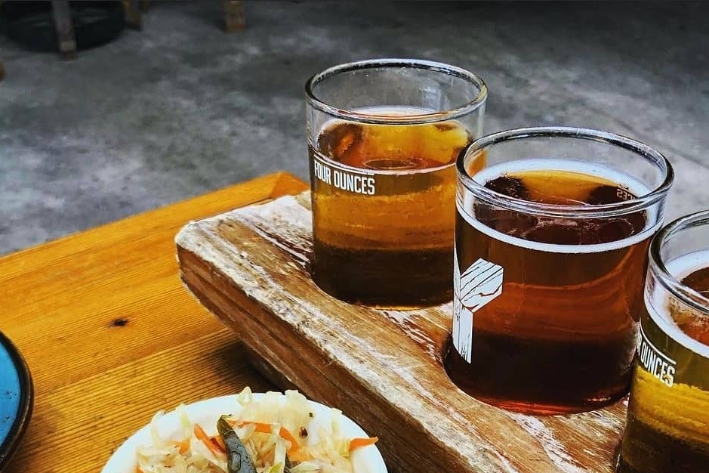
farther object (the spot at pixel [268, 266] | the spot at pixel [617, 332]) = the spot at pixel [268, 266]
farther object (the spot at pixel [276, 347] | the beer glass seen at [552, 264]) = the spot at pixel [276, 347]
Euclidean distance the spot at pixel [276, 347] to the beer glass seen at [552, 264] = 12.1 cm
the green pepper slice seen at [238, 460] depth from viewpoint = 39.2 cm
the spot at pixel [392, 410] observed depth = 41.7 cm
